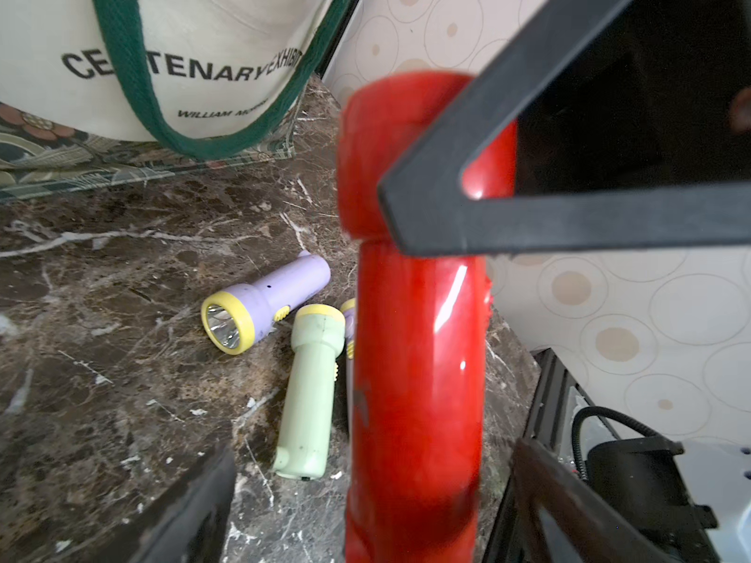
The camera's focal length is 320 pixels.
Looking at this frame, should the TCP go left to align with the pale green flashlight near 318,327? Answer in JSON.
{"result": true}
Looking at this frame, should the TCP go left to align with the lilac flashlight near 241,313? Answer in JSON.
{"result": true}
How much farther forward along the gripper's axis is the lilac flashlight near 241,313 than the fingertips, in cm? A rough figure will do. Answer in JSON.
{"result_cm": 13}
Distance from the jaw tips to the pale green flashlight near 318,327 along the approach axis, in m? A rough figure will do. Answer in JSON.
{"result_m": 0.15}
